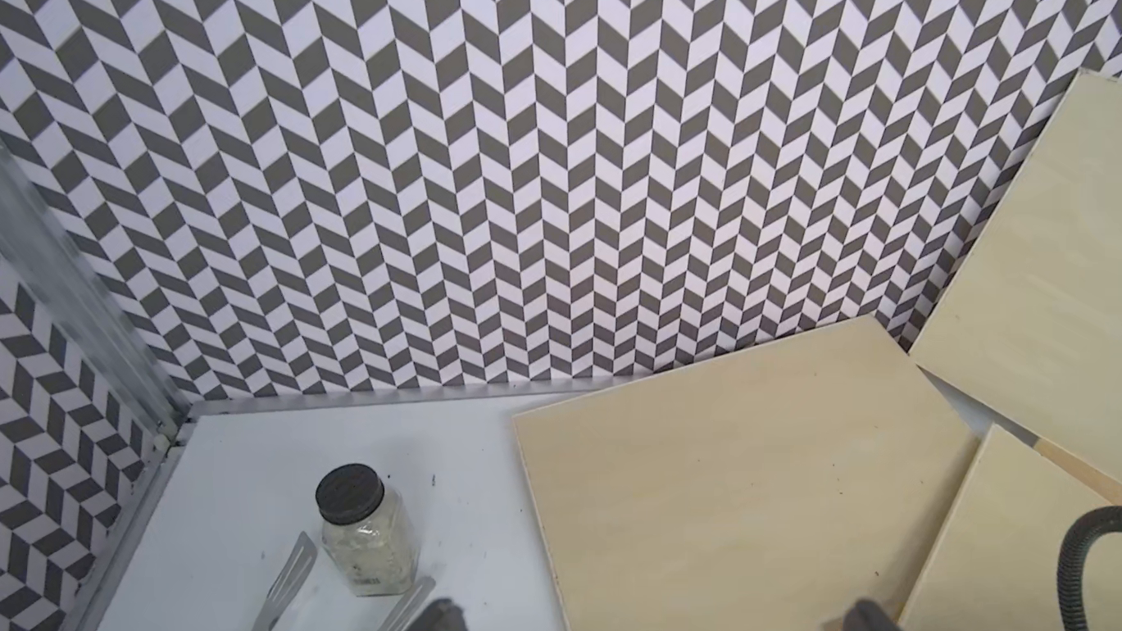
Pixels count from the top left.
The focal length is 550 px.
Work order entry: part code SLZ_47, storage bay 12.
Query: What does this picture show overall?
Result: A white work surface with a dark-lidded jar, slotted metal pieces and several pale wooden boards, in front of walls with a grey and white geometric pattern.
Query: Report the depth value at the jar at pixel (364, 539). Give it in centimetres.
Result: 41.7cm.
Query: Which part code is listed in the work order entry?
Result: SLZ_47
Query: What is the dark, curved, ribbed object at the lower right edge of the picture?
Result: A flexible ribbed hose or tube
